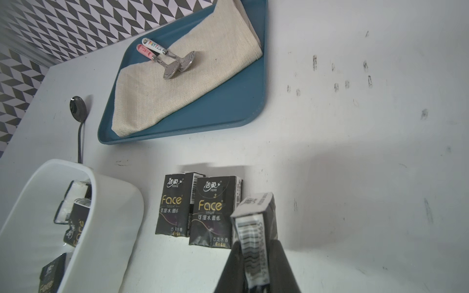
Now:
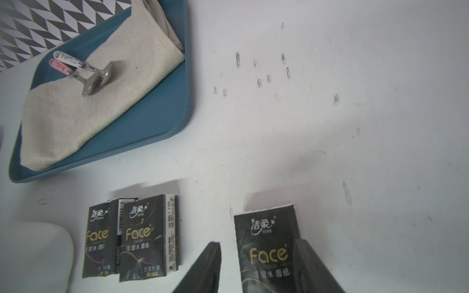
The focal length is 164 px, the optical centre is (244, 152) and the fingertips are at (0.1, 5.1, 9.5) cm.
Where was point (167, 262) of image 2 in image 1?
[234, 237]
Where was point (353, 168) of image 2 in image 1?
[438, 187]
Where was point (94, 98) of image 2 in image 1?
[173, 82]
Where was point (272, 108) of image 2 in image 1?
[348, 114]
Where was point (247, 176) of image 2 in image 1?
[315, 174]
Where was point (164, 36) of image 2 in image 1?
[249, 34]
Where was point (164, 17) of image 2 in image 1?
[246, 16]
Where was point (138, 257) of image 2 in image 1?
[208, 227]
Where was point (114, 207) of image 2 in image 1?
[188, 179]
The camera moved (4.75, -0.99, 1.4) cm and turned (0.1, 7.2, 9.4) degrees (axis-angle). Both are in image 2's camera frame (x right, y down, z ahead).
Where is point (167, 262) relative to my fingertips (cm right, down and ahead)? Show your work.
Same point in image 1: (234, 237)
Lens distortion: small
Without the rotation = (234, 237) rotated by (-0.1, -7.2, -9.4) degrees = (227, 240)
Shift in x = 227 - 167 = 60 px
Pixels from centre = 227 - 244 = -17 px
Depth = (focal length × move right - pixels from centre × move ahead) / shift = (164 × 4.75 - (-17) × 1.4) / 60 = (779 - (-23.8)) / 60 = 802.8 / 60 = 13.4 cm
Right of the camera ≈ -6.3 cm
Down from the camera ≈ 8.4 cm
From the fingertips = (right, down, depth) - fingertips = (-6.3, 8.4, 13.4) - (0.1, 5.1, 9.5) = (-6.4, 3.3, 3.9) cm
Between the fingers? no
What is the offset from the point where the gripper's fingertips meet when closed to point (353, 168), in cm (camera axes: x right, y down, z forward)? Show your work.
Same point in image 1: (438, 187)
Lens distortion: small
Without the rotation = (438, 187) rotated by (-0.1, -7.2, -9.4) degrees = (397, 156)
Shift in x = 397 - 353 = 44 px
Pixels from centre = 397 - 244 = 153 px
Depth = (focal length × move right - pixels from centre × move ahead) / shift = (164 × 4.75 - 153 × 1.4) / 44 = (779 - 214.2) / 44 = 564.8 / 44 = 12.8 cm
Right of the camera = (x - centre x) × depth / focal length = (353 - 244) × 12.8 / 164 = 8.5 cm
Down from the camera = (y - centre y) × depth / focal length = (168 - 152) × 12.8 / 164 = 1.2 cm
From the fingertips = (right, down, depth) - fingertips = (8.5, 1.2, 12.8) - (0.1, 5.1, 9.5) = (8.4, -3.9, 3.3) cm
Between the fingers? no
